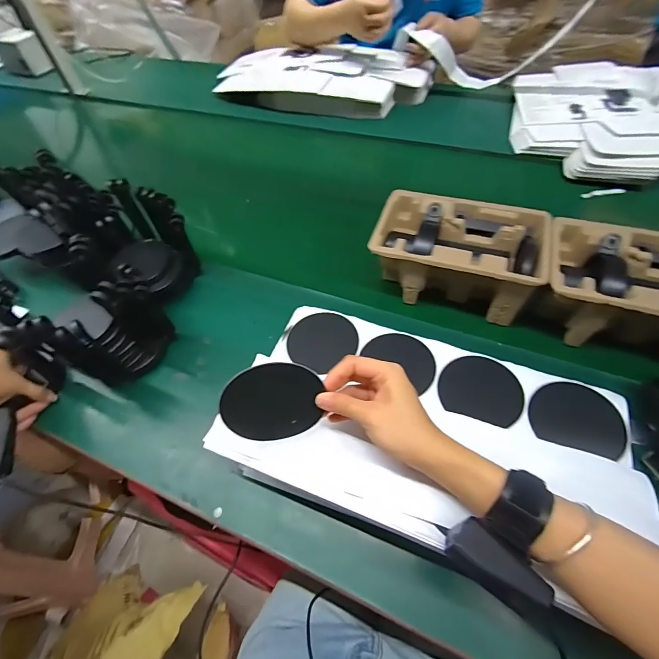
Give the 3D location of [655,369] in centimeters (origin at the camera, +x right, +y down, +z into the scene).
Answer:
(42.7, 5.2, 47.2)

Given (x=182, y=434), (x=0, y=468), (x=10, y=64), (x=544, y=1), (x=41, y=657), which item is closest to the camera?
(x=0, y=468)

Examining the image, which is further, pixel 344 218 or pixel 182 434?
pixel 344 218

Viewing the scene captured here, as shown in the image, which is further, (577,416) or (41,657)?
(41,657)

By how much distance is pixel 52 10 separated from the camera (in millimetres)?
1855

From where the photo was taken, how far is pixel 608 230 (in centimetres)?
45.9

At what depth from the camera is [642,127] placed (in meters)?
0.719

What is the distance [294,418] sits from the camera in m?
0.346

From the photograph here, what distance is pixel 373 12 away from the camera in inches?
33.21

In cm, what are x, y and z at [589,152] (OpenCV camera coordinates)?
(50.9, -34.7, 70.5)

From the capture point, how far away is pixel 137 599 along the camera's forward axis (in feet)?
3.050

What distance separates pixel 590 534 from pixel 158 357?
1.711 feet

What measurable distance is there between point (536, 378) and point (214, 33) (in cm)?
202.5

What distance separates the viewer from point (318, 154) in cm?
107.9

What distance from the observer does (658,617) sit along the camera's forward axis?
8.96 inches

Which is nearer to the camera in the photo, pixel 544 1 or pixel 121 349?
pixel 121 349

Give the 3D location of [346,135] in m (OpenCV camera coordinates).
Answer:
(0.048, -0.550, 1.025)

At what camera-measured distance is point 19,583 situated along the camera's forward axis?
2.645ft

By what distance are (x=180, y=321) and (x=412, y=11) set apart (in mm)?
1066

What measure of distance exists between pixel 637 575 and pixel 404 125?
100.1 cm

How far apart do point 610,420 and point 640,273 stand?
7.96 inches

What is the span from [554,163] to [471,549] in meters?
0.807

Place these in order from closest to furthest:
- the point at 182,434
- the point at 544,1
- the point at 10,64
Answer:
the point at 182,434
the point at 10,64
the point at 544,1
